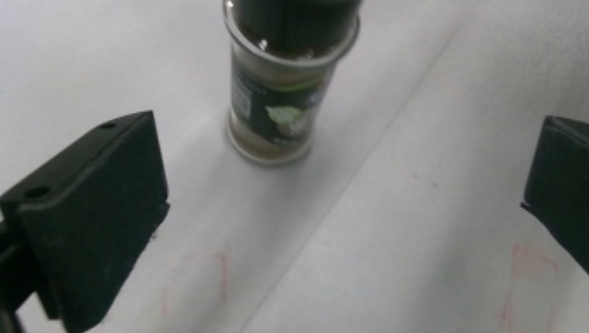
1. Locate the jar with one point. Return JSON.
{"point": [288, 86]}
